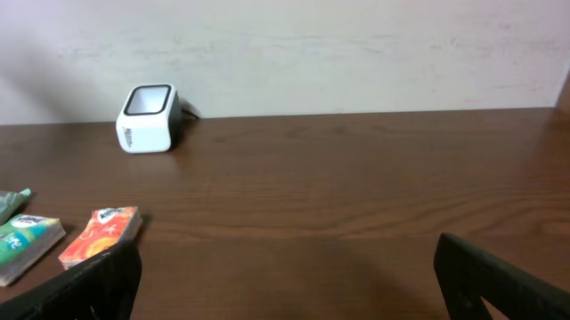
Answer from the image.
### Is the separation between the white barcode scanner and the tool tip below 30 cm? Yes or no?
no

